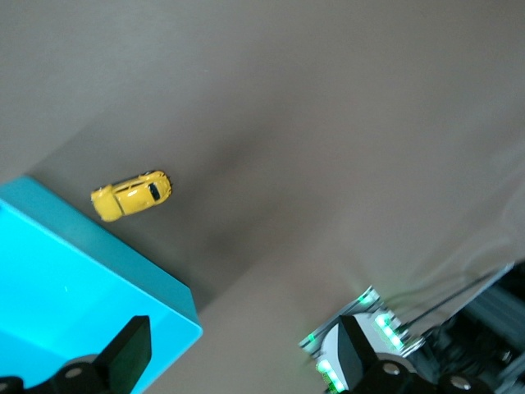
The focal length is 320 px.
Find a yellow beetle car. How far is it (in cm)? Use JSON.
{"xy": [130, 196], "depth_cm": 42.9}
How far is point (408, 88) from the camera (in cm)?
52.4
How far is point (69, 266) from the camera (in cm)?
47.3
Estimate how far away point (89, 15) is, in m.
0.37
